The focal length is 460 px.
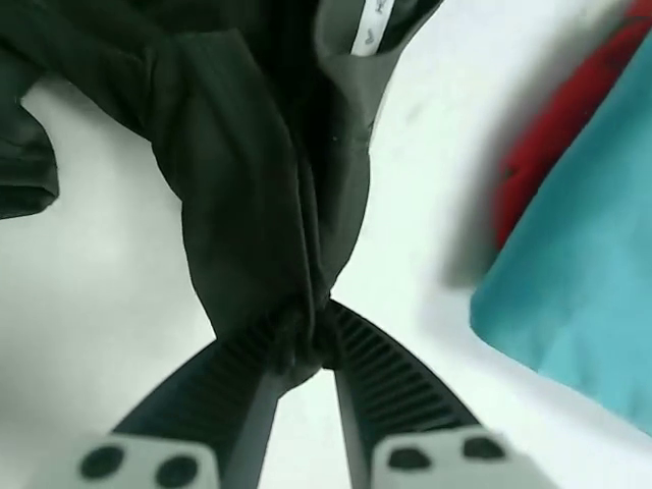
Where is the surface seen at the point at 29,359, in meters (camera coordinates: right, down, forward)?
(-0.126, 0.047, 0.189)

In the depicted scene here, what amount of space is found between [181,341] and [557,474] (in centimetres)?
18.9

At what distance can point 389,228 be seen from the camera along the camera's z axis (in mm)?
194

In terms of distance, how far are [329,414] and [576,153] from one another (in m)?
0.146

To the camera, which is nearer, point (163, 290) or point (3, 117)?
point (3, 117)

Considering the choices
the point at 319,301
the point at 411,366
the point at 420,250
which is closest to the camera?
the point at 411,366

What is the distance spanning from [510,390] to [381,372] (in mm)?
137

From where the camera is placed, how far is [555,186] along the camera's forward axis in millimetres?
163

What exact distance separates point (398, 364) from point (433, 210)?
0.337 ft

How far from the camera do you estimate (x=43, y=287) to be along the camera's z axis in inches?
7.26

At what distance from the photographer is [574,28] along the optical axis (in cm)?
18.7

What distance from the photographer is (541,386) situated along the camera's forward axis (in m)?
0.215

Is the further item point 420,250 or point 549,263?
point 420,250

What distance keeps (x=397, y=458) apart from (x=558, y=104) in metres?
0.159

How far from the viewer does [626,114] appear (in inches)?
6.03

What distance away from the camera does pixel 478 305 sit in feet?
0.593

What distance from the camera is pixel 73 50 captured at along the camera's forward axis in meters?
0.152

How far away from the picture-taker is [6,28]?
15.3cm

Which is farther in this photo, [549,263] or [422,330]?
[422,330]

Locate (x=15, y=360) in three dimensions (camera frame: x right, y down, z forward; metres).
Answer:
(-0.131, 0.047, 0.188)

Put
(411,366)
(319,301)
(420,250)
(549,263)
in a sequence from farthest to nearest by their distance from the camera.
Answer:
(420,250) > (549,263) > (319,301) > (411,366)

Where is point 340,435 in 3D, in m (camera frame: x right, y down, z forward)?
(0.002, 0.086, 0.209)

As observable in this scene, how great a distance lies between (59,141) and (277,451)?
0.516 ft
